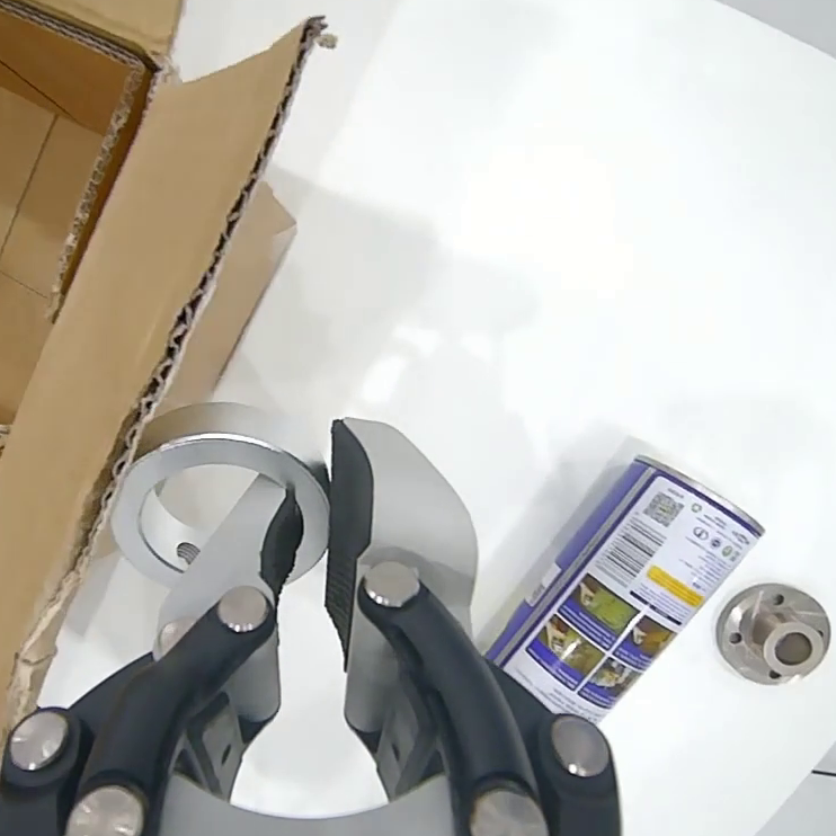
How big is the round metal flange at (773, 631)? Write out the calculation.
True size ≈ 5.4 cm
Edge pixels: (773, 584), (773, 684)
Size in pixels = 684 − 584 = 100 px
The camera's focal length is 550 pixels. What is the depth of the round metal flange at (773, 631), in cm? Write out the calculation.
Distance = focal length × true size ÷ size in pixels = 550 × 5.4 ÷ 100 = 29.7 cm
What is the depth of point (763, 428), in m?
0.285
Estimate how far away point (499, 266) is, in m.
0.305
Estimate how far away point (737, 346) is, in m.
0.284
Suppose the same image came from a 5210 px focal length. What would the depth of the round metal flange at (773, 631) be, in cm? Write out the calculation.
Distance = focal length × true size ÷ size in pixels = 5210 × 5.4 ÷ 100 = 281.3 cm
